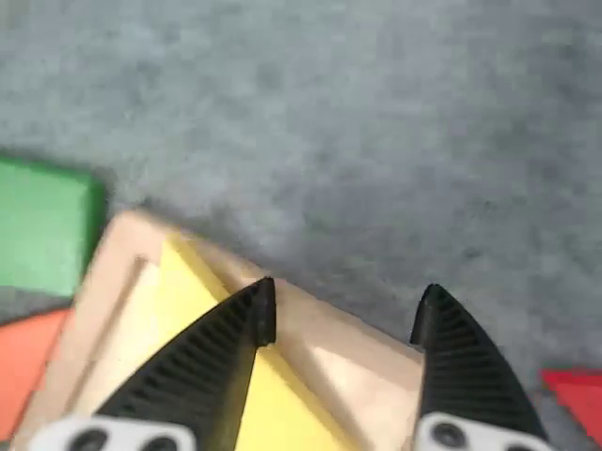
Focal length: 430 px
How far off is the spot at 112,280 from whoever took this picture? 12.8 cm
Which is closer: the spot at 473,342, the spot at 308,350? The spot at 473,342
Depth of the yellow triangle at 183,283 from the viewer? 12.1 cm
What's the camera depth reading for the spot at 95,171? 13.1 cm
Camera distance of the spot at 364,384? 13.9 cm
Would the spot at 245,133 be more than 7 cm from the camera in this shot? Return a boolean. True
